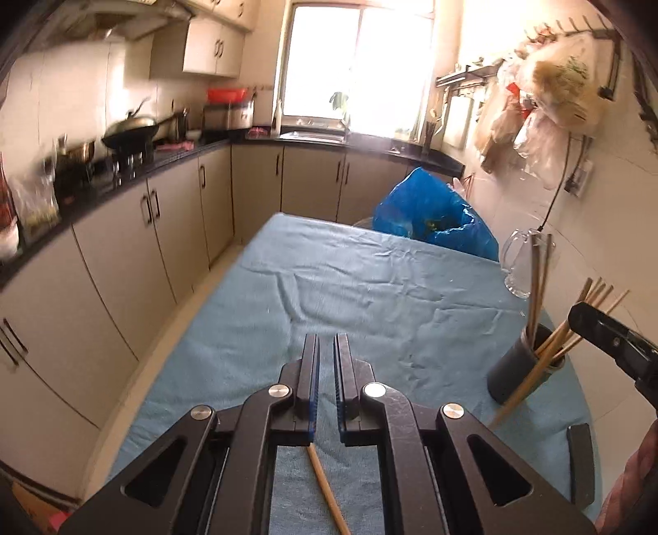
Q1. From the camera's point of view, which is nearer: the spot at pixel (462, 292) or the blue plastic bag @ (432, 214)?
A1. That would be the spot at pixel (462, 292).

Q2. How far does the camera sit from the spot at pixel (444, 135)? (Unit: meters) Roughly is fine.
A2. The depth is 1.46 meters.

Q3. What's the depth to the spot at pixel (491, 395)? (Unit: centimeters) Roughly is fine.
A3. Roughly 27 centimeters.

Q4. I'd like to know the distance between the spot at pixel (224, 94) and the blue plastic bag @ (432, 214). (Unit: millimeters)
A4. Approximately 1655 millimeters.

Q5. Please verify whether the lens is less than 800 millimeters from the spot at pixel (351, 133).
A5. no

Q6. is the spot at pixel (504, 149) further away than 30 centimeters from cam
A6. yes

